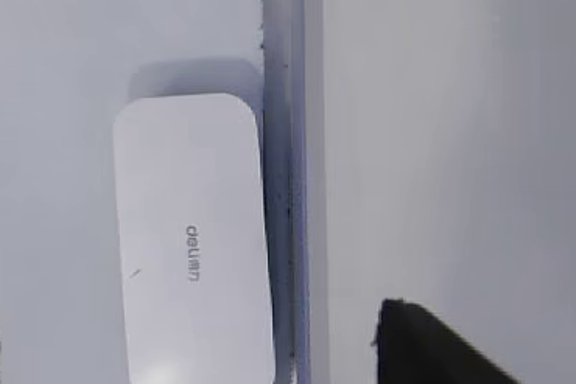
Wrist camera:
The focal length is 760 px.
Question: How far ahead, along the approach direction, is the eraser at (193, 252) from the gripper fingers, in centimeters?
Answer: 17.8

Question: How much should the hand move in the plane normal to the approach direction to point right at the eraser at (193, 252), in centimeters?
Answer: 0.7 right; 8.0 down

